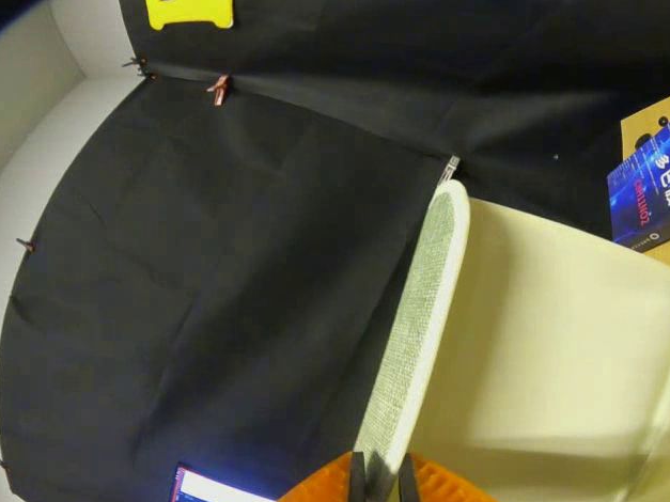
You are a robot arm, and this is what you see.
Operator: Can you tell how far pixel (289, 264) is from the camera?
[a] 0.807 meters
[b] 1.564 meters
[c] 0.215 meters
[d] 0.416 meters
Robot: a
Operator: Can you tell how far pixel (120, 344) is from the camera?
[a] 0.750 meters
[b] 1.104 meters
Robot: a
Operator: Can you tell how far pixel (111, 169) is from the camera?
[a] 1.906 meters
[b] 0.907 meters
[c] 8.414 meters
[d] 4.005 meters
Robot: b
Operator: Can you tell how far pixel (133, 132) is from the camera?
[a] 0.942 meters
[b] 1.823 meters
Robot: a
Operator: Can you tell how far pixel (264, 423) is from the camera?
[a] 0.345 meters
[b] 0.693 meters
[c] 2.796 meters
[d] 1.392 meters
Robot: b
